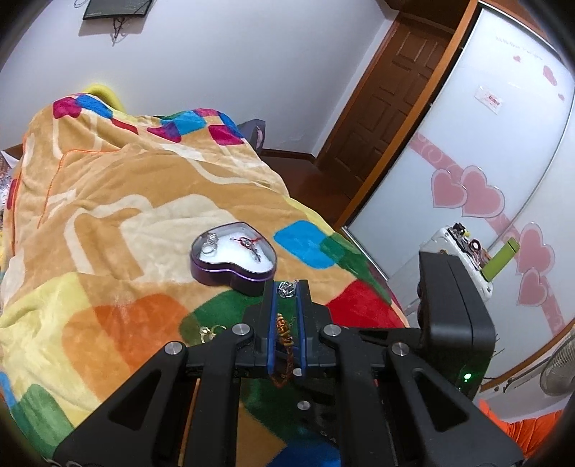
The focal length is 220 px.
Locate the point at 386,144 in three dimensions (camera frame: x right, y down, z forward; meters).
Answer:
(0.862, -0.767, 1.690)

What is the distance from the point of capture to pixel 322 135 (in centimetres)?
220.9

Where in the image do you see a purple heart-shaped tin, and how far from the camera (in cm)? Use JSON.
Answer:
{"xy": [234, 259], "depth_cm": 24.7}

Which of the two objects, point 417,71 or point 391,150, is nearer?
point 391,150

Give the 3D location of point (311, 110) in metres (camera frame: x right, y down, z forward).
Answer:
(0.225, -1.164, 1.880)

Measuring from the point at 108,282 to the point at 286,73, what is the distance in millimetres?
1823

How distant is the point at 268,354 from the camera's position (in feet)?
0.237

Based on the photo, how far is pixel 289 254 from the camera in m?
0.327

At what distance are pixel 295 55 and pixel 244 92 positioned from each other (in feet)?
1.702

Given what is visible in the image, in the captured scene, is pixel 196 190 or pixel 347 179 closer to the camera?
pixel 196 190

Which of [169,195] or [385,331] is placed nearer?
[385,331]

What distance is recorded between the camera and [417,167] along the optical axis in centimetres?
102.6

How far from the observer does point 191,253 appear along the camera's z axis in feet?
0.753

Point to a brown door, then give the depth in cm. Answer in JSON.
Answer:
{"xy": [380, 107], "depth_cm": 164.8}

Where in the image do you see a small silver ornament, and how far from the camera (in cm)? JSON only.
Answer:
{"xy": [286, 288], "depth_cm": 12.4}

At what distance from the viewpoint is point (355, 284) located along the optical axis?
32.1 cm

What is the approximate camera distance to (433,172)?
3.153 feet

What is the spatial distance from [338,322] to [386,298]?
0.439 ft

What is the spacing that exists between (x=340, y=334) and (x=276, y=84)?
184.3cm

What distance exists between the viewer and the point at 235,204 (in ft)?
1.214
